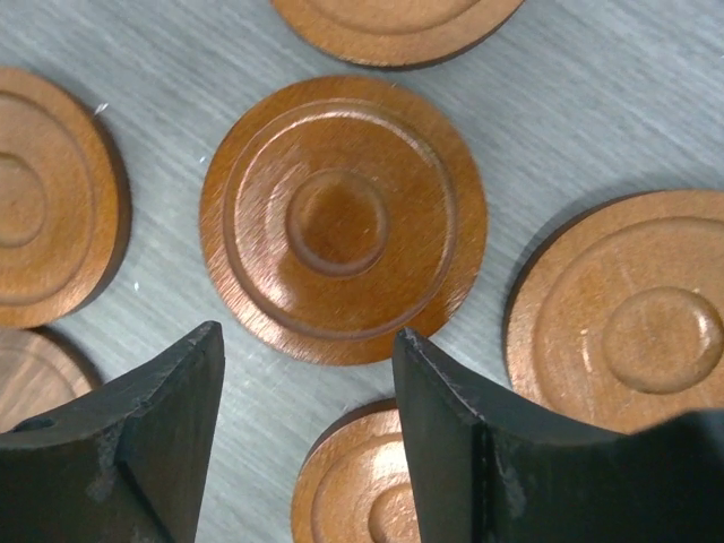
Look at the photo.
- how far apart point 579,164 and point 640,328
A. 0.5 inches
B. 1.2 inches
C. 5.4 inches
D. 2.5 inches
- D
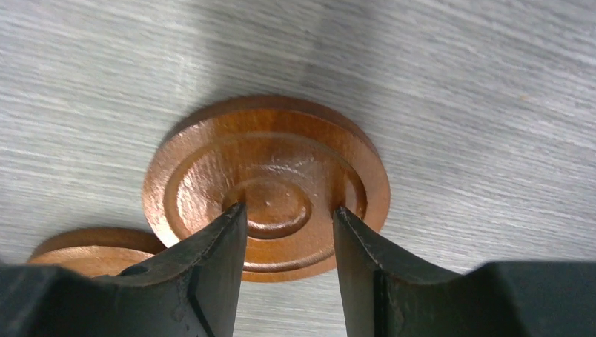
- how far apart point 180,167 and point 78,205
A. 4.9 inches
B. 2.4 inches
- B
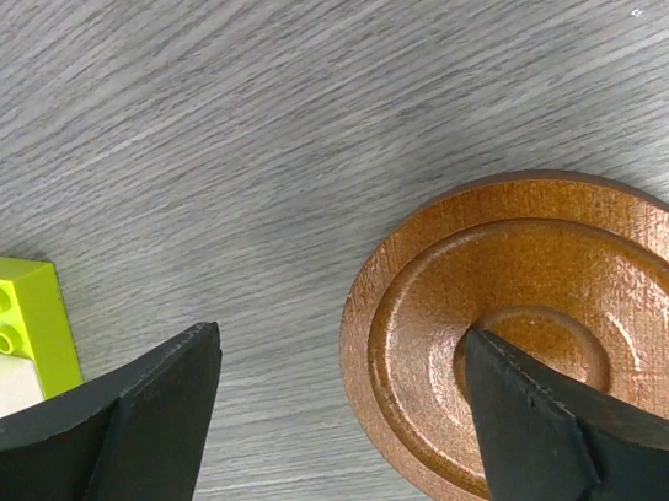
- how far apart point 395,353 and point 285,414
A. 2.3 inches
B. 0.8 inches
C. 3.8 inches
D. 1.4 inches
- A
